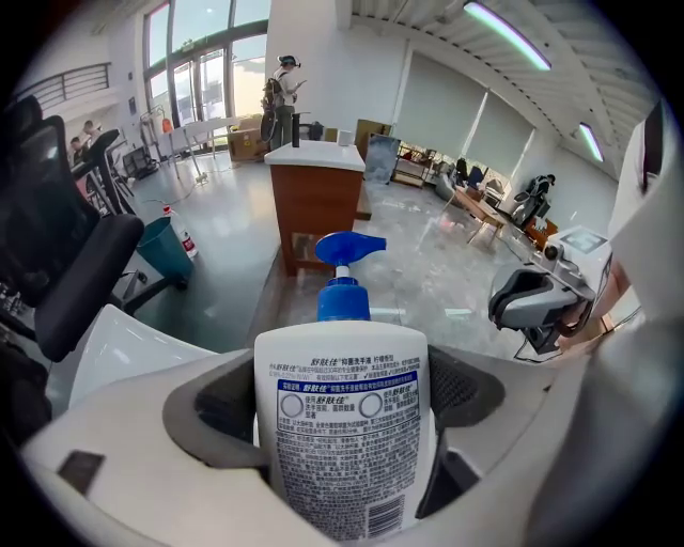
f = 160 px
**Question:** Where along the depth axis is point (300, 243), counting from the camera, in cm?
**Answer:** 114.7 centimeters

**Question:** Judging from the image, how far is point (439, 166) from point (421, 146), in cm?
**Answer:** 58.2 centimeters

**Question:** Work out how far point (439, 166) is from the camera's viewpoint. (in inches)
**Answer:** 113.3 inches

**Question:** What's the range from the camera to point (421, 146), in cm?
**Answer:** 278.5 centimeters

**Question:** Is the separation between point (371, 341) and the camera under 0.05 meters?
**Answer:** No

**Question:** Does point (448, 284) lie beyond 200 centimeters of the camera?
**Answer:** No

